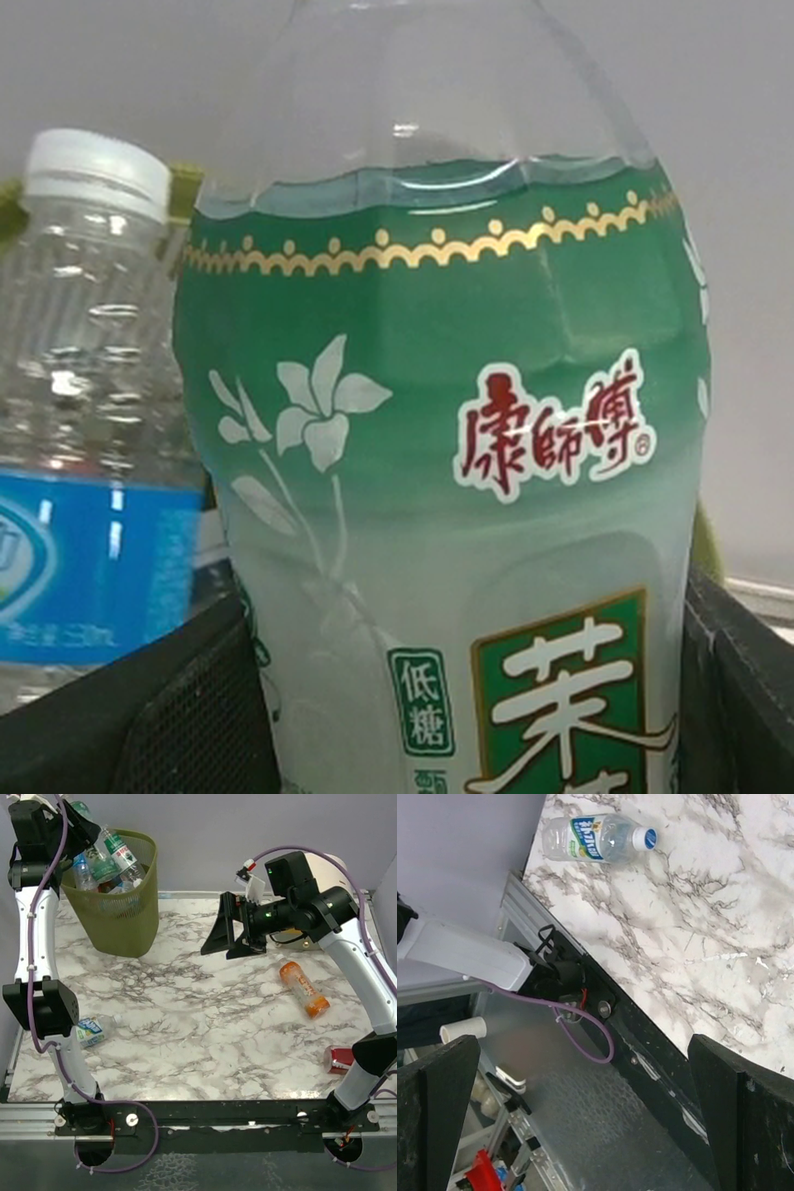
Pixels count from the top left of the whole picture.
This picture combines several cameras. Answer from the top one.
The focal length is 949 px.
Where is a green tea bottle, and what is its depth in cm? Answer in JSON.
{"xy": [441, 429], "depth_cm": 8.7}
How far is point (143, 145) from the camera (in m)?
0.325
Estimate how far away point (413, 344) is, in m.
0.085
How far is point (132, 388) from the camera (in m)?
0.206
